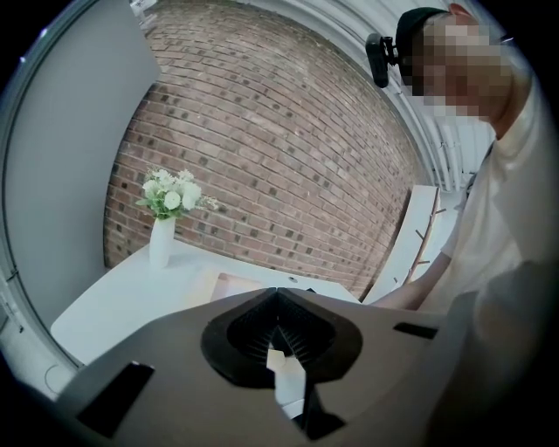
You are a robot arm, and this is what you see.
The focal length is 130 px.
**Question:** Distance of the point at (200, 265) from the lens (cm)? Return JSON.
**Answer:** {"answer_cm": 47.7}

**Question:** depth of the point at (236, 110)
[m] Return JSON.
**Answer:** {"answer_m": 0.498}

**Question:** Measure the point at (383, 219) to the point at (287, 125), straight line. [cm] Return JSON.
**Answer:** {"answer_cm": 106.8}

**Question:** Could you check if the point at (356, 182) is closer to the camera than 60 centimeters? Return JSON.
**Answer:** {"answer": false}

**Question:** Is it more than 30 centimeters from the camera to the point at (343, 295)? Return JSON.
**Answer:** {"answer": true}

